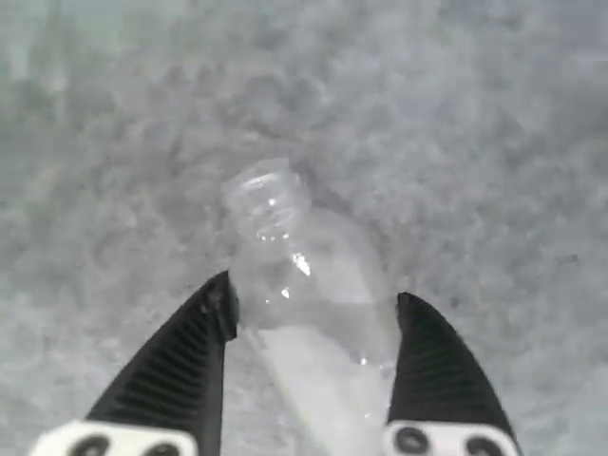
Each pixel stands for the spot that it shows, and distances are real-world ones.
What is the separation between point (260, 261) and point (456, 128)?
0.069 metres

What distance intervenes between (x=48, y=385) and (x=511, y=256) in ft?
0.564

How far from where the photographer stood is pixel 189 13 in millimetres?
108

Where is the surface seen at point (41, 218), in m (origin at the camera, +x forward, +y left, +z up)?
(0.131, 0.082, 0.003)

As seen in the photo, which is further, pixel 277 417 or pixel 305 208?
pixel 277 417

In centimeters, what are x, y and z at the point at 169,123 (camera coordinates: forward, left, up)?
(11.9, 4.0, 2.9)

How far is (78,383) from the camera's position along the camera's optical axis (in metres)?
0.161

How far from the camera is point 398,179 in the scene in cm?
12.8

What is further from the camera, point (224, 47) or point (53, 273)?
point (53, 273)

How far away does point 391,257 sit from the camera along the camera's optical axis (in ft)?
0.458

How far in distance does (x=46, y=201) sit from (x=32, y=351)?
0.061 metres

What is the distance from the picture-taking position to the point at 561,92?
11.8 cm

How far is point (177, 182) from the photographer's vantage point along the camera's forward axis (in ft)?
0.417

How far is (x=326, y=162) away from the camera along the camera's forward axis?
0.125 metres

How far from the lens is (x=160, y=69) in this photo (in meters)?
0.113

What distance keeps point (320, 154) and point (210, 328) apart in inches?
2.23

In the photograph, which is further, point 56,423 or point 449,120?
point 56,423
